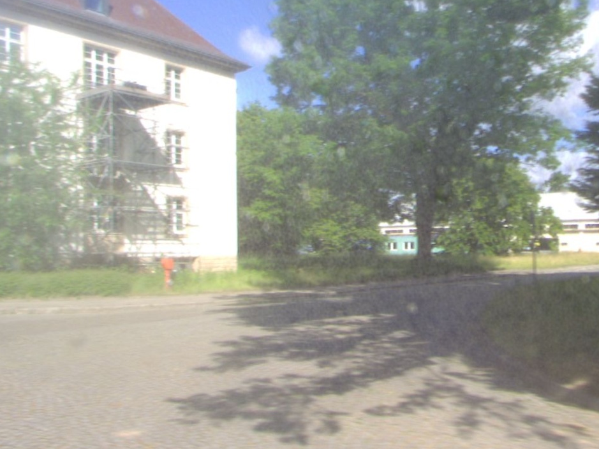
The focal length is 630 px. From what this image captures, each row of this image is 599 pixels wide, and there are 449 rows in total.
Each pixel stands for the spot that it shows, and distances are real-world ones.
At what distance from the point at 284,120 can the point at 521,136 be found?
42.7 ft

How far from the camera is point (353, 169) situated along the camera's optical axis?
2709cm

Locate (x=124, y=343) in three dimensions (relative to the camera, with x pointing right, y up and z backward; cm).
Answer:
(-279, -187, -1067)

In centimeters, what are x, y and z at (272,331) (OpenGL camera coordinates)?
(-46, -188, -1147)

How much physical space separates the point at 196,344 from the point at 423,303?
857 centimetres

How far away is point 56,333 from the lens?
38.7 ft

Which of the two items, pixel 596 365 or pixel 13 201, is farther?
pixel 13 201

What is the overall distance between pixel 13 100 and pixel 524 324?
18.3 metres

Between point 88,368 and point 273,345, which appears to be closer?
point 88,368

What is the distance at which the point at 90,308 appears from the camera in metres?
18.3

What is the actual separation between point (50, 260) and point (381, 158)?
1489 centimetres

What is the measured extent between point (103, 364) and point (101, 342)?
6.77 ft

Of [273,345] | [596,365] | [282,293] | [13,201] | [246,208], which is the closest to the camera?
[596,365]

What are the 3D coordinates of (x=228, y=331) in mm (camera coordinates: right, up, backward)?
(-1260, -1880, -11672)

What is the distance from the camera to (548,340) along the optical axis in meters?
8.27

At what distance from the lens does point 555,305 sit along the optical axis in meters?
12.4

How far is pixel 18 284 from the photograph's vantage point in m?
20.1

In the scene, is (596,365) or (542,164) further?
(542,164)

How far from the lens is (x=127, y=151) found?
111 ft

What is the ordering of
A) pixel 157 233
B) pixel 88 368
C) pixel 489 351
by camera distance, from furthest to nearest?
pixel 157 233 > pixel 489 351 > pixel 88 368

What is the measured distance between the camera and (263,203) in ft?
156

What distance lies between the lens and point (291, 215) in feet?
160

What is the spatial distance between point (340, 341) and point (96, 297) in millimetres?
11678
